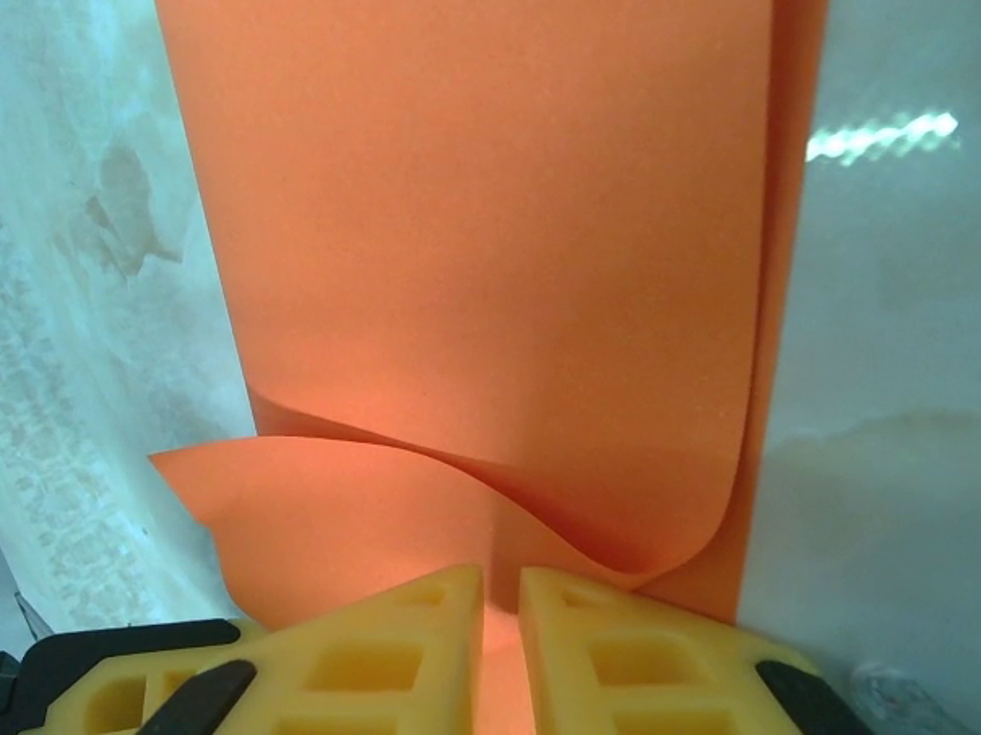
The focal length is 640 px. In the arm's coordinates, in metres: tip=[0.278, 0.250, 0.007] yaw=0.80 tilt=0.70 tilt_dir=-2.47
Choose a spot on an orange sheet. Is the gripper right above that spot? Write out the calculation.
Orange sheet: pixel (499, 182)
Going straight down, the gripper lands at: (510, 593)
Offset right in the picture ≈ 0.000 m
Offset up in the picture ≈ 0.059 m
Picture right, in the arm's axes = (cos(yaw), sin(yaw)) = (cos(0.80), sin(0.80)) = (0.697, 0.717)
Picture up, in the arm's axes = (-sin(yaw), cos(yaw)) = (-0.717, 0.697)
Move = offset right × picture right + offset up × picture up = 0.000 × (0.697, 0.717) + 0.059 × (-0.717, 0.697) = (-0.042, 0.041) m
Goal = tip + move = (0.278, 0.250) + (-0.042, 0.041) = (0.236, 0.291) m
Length of the move = √((-0.042)² + 0.041²) = 0.059 m
Lined up (within 0.02 m)? 0.059 ≥ 0.02, so no
